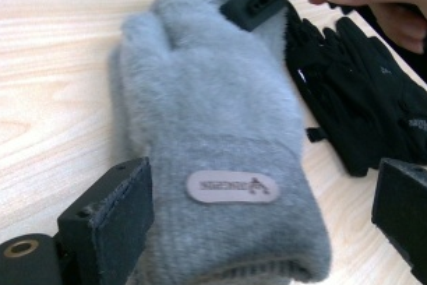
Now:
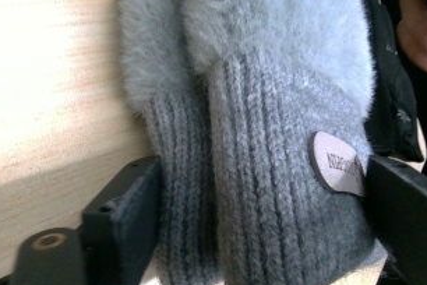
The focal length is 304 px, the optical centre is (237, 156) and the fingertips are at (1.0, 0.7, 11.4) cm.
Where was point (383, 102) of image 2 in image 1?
[386, 119]
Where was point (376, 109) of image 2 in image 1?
[378, 127]
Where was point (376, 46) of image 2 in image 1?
[369, 74]
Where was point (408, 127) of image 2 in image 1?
out of view
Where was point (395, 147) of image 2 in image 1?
[412, 156]
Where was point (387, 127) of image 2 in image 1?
[393, 140]
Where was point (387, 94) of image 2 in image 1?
[390, 111]
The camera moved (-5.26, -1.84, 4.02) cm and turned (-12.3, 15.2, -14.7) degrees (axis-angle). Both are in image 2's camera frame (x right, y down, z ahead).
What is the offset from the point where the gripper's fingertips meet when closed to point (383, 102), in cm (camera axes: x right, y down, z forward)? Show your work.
Same point in image 1: (386, 119)
Lens distortion: small
Without the rotation = (386, 119) rotated by (12.3, -15.2, 14.7) degrees = (312, 85)
Parallax in x = 312 − 383 = -71 px
Pixels from centre = 312 − 237 = 75 px
Depth = (focal length × move right − pixels from centre × move ahead) / parallax = (304 × (-5.26) − 75 × 4.02) / (-71) = (-1599.04 − 301.5) / (-71) = -1900.54 / (-71) = 26.8 cm
Right of the camera = (x − centre x) × depth / focal length = (383 − 237) × 26.8 / 304 = 12.9 cm
Down from the camera = (y − centre y) × depth / focal length = (102 − 156) × 26.8 / 304 = -4.8 cm
Offset = (right, down, depth) − fingertips = (12.9, -4.8, 26.8) − (1.0, 0.7, 11.4) = (11.9, -5.5, 15.4) cm
Would the fingertips close on that exact spot? no
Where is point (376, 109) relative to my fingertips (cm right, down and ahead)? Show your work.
Same point in image 1: (378, 127)
Lens distortion: small
Without the rotation = (378, 127) rotated by (12.3, -15.2, 14.7) degrees = (303, 90)
Parallax in x = 303 − 376 = -73 px
Pixels from centre = 303 − 237 = 66 px
Depth = (focal length × move right − pixels from centre × move ahead) / parallax = (304 × (-5.26) − 66 × 4.02) / (-73) = (-1599.04 − 265.32) / (-73) = -1864.36 / (-73) = 25.5 cm
Right of the camera = (x − centre x) × depth / focal length = (376 − 237) × 25.5 / 304 = 11.7 cm
Down from the camera = (y − centre y) × depth / focal length = (109 − 156) × 25.5 / 304 = -3.9 cm
Offset = (right, down, depth) − fingertips = (11.7, -3.9, 25.5) − (1.0, 0.7, 11.4) = (10.7, -4.6, 14.1) cm
Would the fingertips close on that exact spot? no
